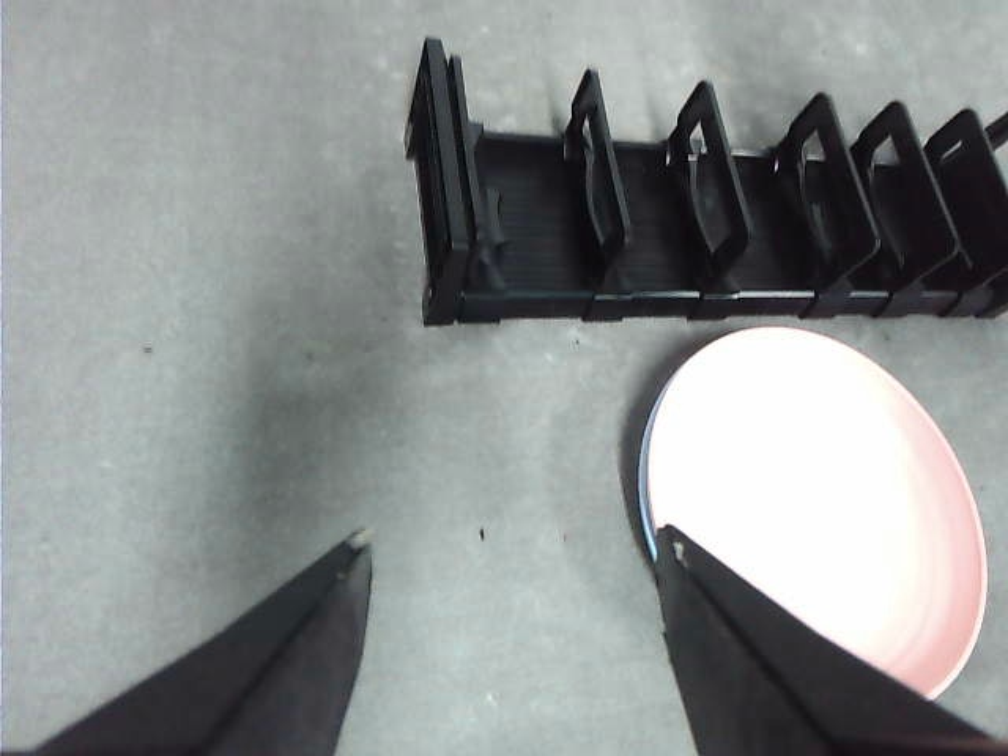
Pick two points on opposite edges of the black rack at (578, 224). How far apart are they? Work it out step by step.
True size ~ 13.0 cm
Opposite edges: (706, 82), (706, 317)
Size in pixels = 317 - 82 = 235 px
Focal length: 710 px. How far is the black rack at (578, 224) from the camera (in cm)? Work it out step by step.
Distance = focal length * true size / size in pixels = 710 * 13.0 / 235 = 39.3 cm
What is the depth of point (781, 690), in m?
0.075
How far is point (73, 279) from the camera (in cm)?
34.2
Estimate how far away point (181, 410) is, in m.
0.334
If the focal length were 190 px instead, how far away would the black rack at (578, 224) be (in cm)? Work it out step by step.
Distance = focal length * true size / size in pixels = 190 * 13.0 / 235 = 10.5 cm
